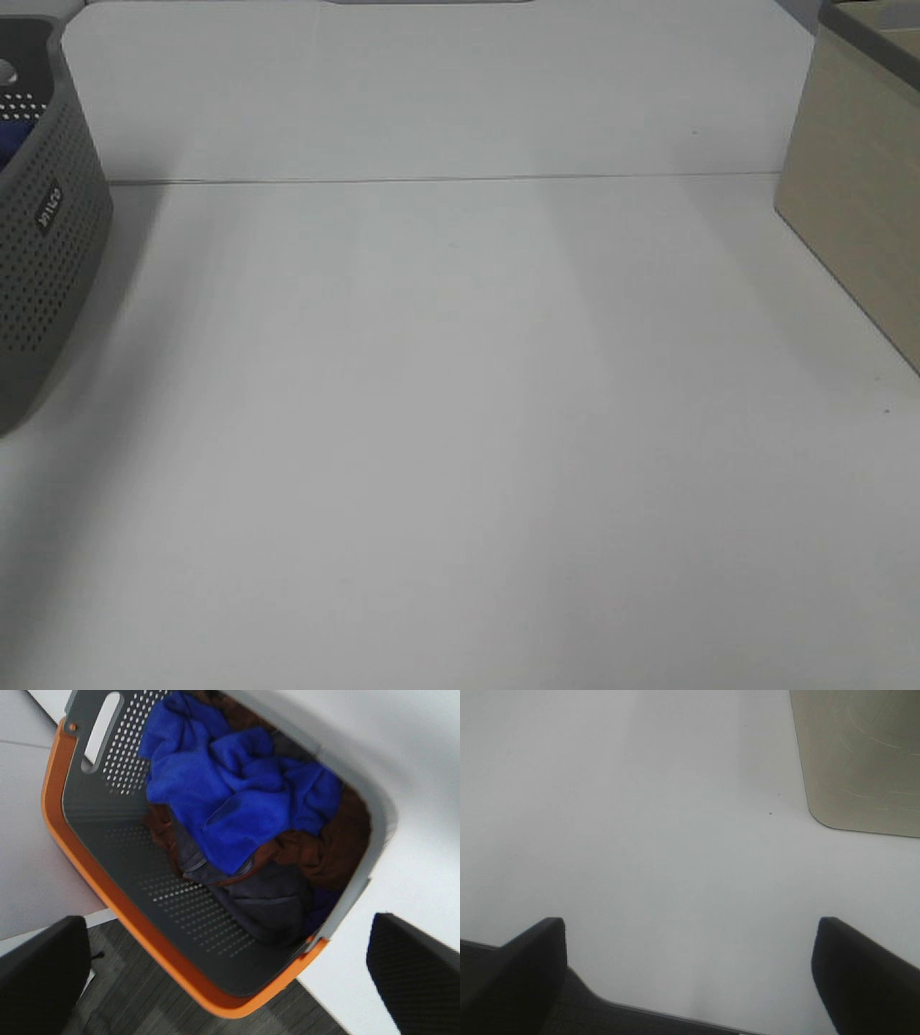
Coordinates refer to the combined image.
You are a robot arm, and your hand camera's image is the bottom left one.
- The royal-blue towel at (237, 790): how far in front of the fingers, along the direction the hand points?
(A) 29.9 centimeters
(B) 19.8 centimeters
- (A)
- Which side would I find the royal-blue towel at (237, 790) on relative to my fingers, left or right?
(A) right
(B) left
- (A)
